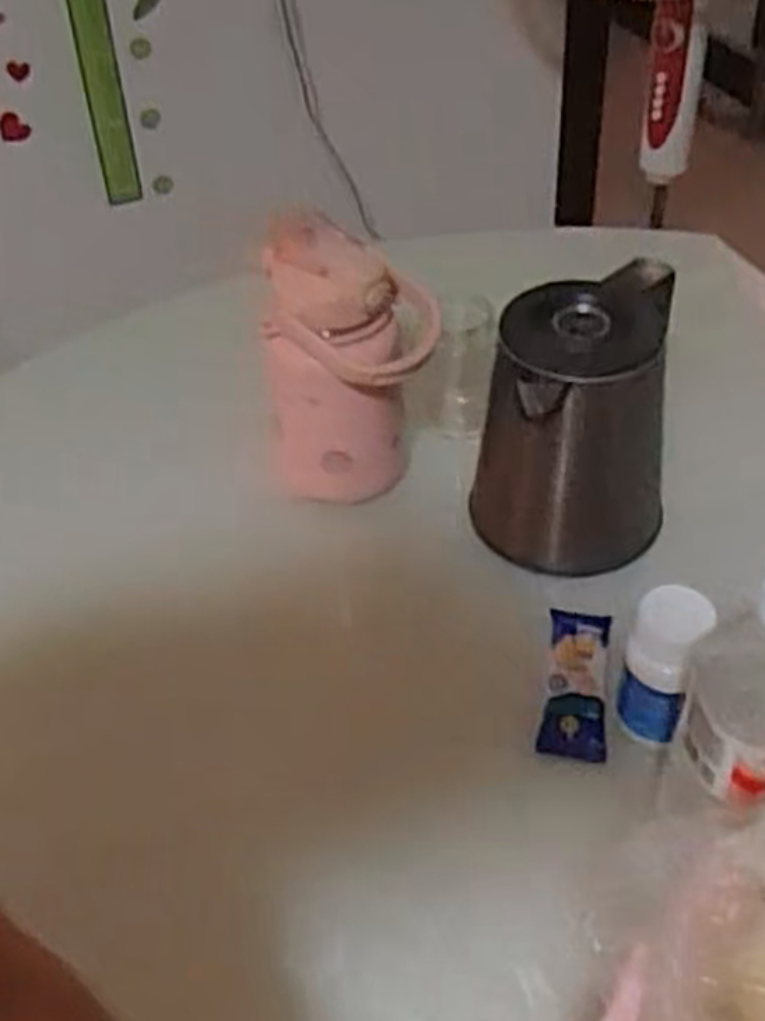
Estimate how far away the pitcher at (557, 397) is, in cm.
84.0
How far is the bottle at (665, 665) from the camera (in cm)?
69.6
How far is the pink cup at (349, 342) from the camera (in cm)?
85.0
